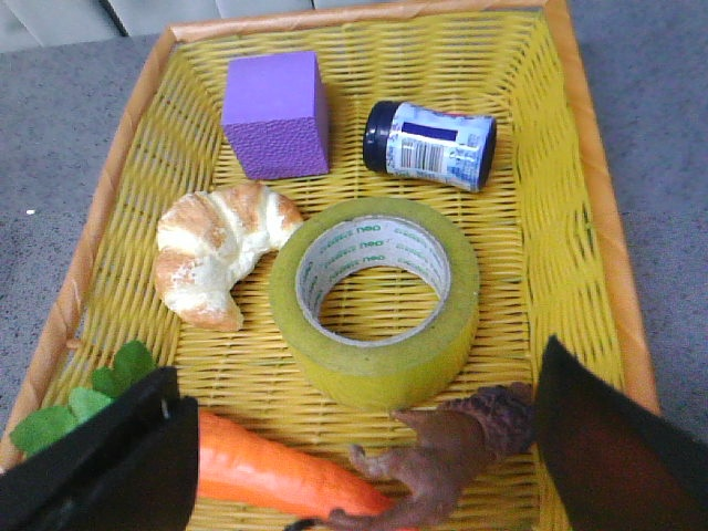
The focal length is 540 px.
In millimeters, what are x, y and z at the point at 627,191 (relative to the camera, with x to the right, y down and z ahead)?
(179, -39, 355)

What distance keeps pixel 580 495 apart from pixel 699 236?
297 millimetres

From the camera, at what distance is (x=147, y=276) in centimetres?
34.2

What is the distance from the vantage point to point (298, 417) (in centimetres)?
30.0

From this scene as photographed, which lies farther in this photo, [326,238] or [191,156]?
[191,156]

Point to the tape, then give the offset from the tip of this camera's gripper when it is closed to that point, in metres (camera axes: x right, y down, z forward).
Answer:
[376,297], offset (0.013, -0.004, 0.223)

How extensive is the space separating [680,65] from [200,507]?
43.5 cm

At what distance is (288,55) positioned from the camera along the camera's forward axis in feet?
1.184

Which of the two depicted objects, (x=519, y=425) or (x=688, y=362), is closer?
(x=519, y=425)

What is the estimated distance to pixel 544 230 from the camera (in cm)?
31.6

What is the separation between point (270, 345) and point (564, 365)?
24.5 cm

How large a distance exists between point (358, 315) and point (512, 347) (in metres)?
0.091

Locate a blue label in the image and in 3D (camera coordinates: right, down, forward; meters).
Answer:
(431, 145), at (0.050, -0.065, 0.332)

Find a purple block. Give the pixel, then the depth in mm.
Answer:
(274, 114), 336 mm

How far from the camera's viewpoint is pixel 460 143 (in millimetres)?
325

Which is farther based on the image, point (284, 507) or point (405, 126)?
point (405, 126)

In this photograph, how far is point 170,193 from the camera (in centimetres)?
37.0

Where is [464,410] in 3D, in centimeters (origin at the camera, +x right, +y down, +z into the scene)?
(5.5, 7.6, 26.3)

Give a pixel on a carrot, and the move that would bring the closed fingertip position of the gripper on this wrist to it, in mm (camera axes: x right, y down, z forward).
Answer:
(278, 470), offset (-37, 72, 145)

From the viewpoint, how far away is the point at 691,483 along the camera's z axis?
6.8 cm

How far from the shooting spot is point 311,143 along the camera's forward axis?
353mm

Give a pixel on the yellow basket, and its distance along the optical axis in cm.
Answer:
[575, 166], 29.3 cm

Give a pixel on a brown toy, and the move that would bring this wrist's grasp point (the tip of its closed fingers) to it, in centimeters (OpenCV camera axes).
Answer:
(454,454), offset (4.3, 5.7, 12.6)
